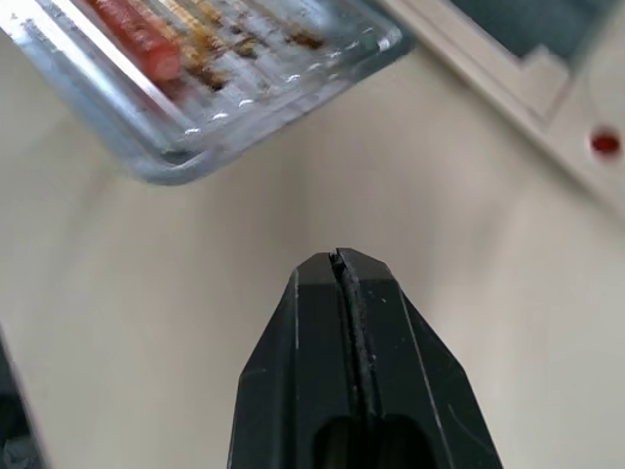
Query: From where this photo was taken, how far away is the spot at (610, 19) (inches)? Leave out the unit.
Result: 7.2
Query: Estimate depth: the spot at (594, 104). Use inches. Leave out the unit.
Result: 7.7
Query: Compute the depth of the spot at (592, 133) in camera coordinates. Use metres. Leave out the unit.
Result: 0.204
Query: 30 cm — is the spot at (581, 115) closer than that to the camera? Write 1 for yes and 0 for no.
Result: 1
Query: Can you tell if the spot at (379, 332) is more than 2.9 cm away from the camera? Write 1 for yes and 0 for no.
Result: 1
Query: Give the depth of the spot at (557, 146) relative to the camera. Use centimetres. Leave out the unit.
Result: 22.2
